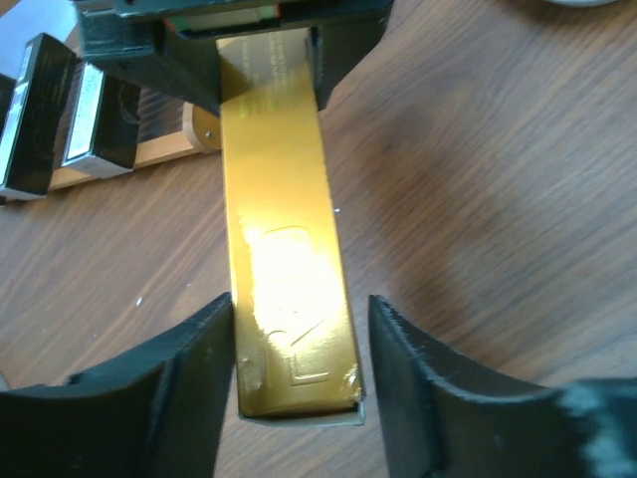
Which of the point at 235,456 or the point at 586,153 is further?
the point at 235,456

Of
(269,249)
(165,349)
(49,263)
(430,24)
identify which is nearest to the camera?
(165,349)

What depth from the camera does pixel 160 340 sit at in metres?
0.098

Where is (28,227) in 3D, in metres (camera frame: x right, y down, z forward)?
(-0.394, -0.020, 0.509)

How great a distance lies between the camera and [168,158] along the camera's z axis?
0.340 meters

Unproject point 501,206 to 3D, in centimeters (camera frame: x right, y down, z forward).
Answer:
(9.3, -1.9, 20.5)

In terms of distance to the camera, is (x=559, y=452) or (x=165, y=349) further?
(x=165, y=349)

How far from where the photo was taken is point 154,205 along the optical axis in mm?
369

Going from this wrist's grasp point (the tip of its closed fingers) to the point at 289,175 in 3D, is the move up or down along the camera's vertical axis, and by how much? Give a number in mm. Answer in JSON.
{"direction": "up", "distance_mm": 47}

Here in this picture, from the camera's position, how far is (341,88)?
0.911 feet

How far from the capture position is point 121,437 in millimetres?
62

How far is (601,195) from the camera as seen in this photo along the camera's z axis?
182 millimetres

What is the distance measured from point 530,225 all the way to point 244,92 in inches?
5.96

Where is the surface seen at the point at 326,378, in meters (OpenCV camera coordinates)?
(0.001, 0.041, 0.116)

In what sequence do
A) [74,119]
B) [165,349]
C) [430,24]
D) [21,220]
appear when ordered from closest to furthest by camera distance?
[165,349] < [430,24] < [74,119] < [21,220]

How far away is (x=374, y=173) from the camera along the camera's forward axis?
9.81 inches

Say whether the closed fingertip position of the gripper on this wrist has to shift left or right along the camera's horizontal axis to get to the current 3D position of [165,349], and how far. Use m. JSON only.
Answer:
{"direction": "left", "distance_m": 0.030}

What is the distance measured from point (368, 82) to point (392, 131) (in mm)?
45

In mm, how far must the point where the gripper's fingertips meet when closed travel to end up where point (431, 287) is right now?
95

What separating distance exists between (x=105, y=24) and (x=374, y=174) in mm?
175

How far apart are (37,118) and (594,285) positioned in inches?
21.30

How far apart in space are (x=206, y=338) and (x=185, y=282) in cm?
23.3

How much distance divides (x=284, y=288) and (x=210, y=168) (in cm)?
24.0

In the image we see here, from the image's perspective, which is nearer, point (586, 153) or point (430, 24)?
point (586, 153)

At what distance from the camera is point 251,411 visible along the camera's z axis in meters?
0.118

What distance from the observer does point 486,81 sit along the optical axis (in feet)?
0.732

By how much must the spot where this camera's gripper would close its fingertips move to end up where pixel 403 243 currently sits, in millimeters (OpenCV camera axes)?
(55, -24, 81)
